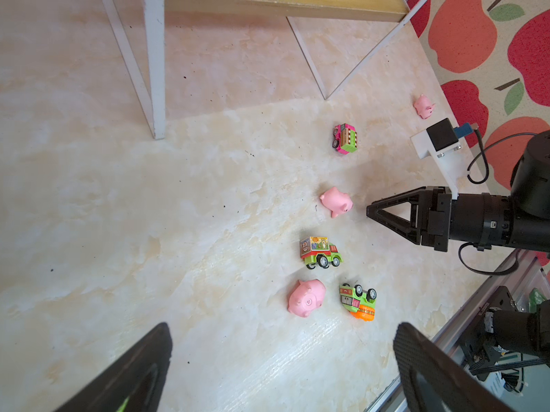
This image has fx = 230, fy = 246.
(1) If this photo were turned upside down, which would then appear lower in it: the car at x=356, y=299 or the pink pig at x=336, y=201?
Solution: the pink pig
(2) After mirroring the image left-to-right, which would appear higher, the pink pig or the car?
Solution: the pink pig
